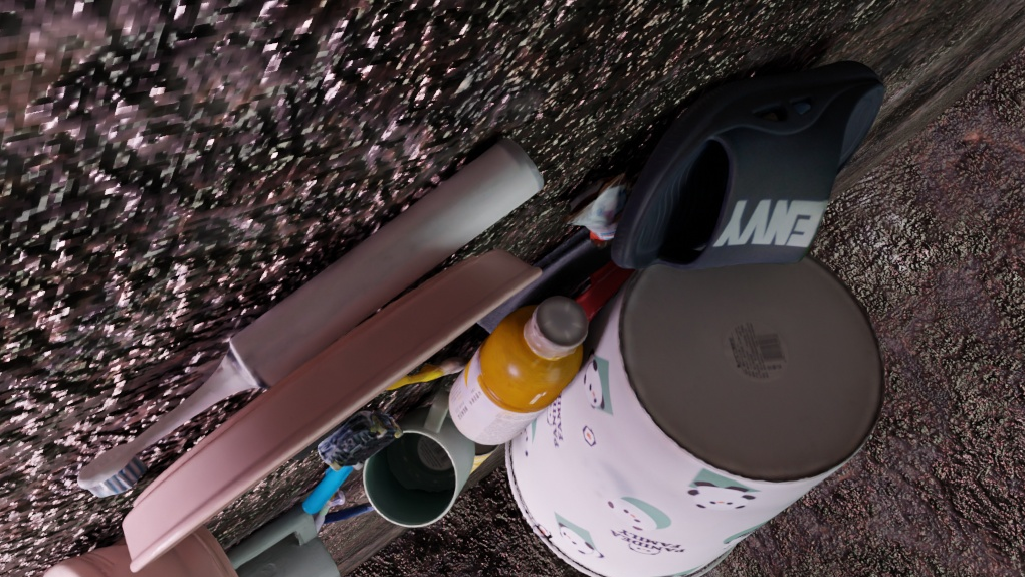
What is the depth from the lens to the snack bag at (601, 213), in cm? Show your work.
Opposite edges: (621, 172), (599, 245)
True size across the view ≈ 4.6 cm
Size in pixels = √((621 - 599)² + (245 - 172)²) = 76 px
Focal length ≈ 920 px
Distance from the camera = focal length × true size / size in pixels = 920 × 4.6 / 76 = 55.7 cm
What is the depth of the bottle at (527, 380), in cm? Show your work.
Opposite edges: (578, 302), (462, 434)
True size across the view ≈ 12.9 cm
Size in pixels = √((578 - 462)² + (434 - 302)²) = 176 px
Distance from the camera = focal length × true size / size in pixels = 920 × 12.9 / 176 = 67.4 cm
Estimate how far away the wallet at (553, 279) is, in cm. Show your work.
Opposite edges: (586, 232), (486, 331)
True size across the view ≈ 10.2 cm
Size in pixels = √((586 - 486)² + (331 - 232)²) = 141 px
Distance from the camera = focal length × true size / size in pixels = 920 × 10.2 / 141 = 66.6 cm
